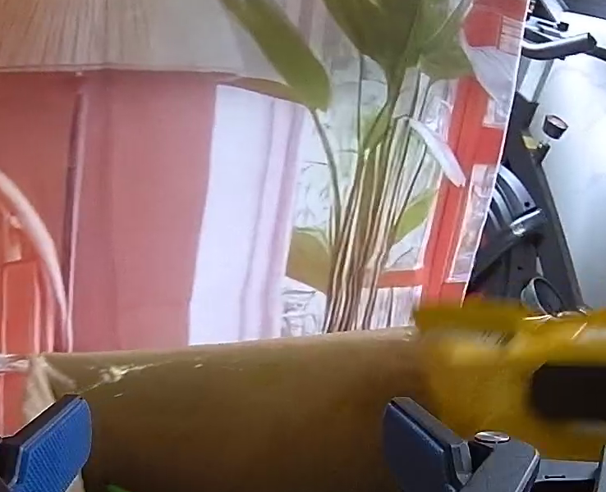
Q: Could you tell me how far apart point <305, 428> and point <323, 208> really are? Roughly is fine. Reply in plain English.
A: A string stretched from point <305, 428> to point <323, 208> would measure 29 cm.
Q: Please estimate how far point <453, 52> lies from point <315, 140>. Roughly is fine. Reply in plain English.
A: The estimated distance from point <315, 140> to point <453, 52> is 18 cm.
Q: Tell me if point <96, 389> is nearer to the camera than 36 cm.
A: yep
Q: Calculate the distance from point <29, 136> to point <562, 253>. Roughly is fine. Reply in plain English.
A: From point <29, 136> to point <562, 253> it is 111 cm.
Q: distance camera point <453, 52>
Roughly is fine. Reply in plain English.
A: By my estimate, point <453, 52> is 57 cm from the camera.
